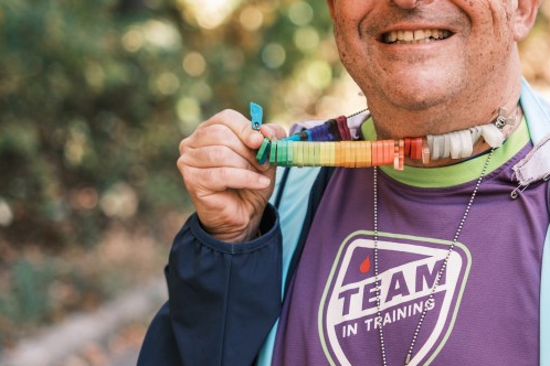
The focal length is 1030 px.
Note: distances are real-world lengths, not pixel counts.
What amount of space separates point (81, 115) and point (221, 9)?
3.65 m

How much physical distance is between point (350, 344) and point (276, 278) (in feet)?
0.63

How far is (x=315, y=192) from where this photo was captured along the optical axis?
6.71 feet

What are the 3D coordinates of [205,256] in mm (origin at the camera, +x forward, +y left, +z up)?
(1869, 121, -130)

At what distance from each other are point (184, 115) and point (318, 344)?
7.92m

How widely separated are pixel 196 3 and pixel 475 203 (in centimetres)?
1076

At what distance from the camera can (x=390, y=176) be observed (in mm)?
1920

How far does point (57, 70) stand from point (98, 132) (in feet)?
2.80

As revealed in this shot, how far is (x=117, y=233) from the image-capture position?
344 inches

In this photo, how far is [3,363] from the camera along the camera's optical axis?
6039 millimetres

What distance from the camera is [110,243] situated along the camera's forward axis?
8.39m

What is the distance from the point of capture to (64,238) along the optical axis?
851cm

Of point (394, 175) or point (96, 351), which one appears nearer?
point (394, 175)

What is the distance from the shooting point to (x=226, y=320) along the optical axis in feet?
6.16

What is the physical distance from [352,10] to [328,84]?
1258 centimetres

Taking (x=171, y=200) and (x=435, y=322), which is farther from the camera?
(x=171, y=200)

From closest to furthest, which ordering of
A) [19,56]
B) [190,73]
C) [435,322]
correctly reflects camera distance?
[435,322] → [19,56] → [190,73]

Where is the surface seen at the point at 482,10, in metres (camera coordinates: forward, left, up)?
(1.80, -0.37, 0.31)

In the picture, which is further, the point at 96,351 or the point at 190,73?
the point at 190,73

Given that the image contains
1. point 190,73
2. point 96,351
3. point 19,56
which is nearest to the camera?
point 96,351

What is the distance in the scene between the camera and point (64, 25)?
8.42m

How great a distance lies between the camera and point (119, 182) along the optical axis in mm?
8957

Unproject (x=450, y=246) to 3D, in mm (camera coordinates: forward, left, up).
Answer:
(1793, -306, -112)
